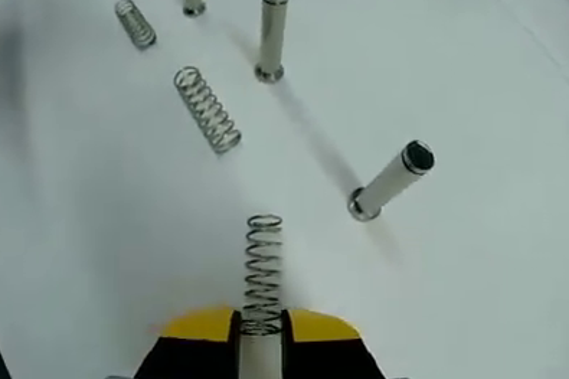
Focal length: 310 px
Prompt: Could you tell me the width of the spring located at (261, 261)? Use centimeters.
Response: roughly 1.6 cm

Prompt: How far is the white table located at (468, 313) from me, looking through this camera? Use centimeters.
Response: roughly 11.8 cm

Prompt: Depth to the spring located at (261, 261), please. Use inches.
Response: roughly 5.2 in

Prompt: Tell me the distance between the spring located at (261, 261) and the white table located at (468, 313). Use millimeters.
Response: roughly 115 mm

